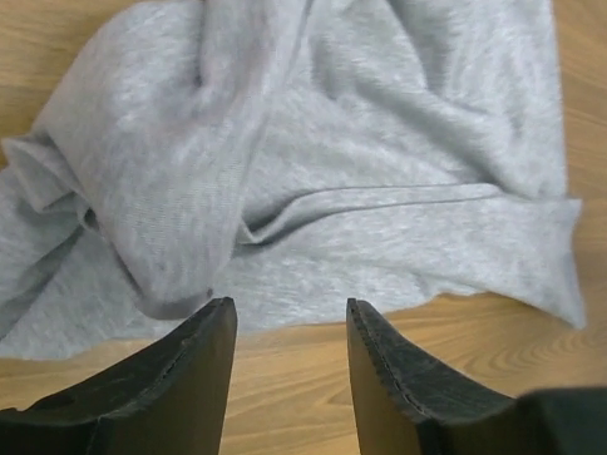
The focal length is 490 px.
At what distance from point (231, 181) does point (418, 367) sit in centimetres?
9.0

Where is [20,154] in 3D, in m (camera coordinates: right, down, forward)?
(-0.090, -0.023, 0.158)

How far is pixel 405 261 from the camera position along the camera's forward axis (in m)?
0.27

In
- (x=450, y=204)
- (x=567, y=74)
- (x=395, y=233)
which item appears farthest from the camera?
(x=567, y=74)

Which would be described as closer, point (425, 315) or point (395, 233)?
point (395, 233)

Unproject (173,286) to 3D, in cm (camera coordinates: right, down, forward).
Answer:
(-3.9, 1.8, 14.7)

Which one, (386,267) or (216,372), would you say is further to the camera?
(386,267)

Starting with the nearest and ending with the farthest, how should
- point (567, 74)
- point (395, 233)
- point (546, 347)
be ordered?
point (395, 233) < point (567, 74) < point (546, 347)

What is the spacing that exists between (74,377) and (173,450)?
0.13 metres

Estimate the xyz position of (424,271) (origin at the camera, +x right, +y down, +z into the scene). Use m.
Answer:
(0.070, 0.026, 0.284)

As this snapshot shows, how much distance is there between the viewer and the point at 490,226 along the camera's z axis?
1.010 feet

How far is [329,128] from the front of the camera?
0.22 meters

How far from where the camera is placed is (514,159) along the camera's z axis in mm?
327

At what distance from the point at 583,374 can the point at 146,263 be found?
18.70 inches

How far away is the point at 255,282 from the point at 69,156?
10.6cm

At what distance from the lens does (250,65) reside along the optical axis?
0.535ft

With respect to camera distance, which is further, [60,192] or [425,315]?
[425,315]

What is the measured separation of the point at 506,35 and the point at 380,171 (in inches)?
5.76

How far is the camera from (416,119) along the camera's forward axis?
0.26 meters

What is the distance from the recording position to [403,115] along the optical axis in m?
0.26

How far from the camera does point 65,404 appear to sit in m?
0.07

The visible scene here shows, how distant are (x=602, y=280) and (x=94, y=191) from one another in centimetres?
47.0

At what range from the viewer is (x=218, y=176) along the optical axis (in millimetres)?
152
